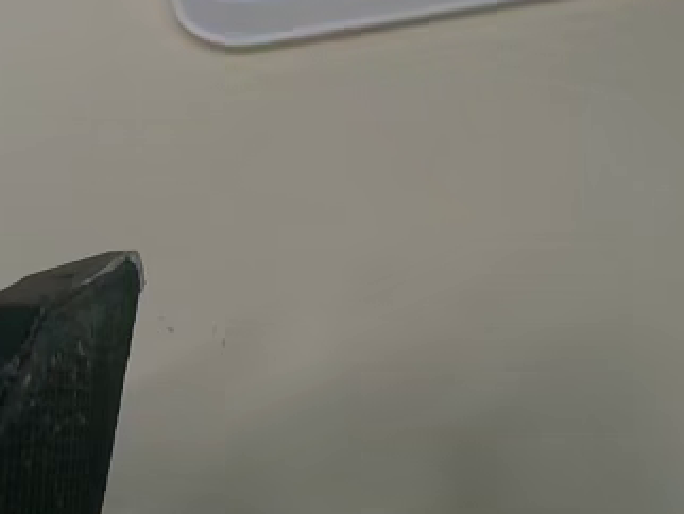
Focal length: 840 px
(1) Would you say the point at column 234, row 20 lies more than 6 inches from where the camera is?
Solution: Yes.
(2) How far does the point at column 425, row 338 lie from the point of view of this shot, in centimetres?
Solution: 17.2
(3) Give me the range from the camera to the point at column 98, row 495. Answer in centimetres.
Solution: 8.9
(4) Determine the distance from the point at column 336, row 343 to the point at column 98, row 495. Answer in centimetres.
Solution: 8.8
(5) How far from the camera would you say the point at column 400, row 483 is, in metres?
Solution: 0.157
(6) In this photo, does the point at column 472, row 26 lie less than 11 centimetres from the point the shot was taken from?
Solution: No.
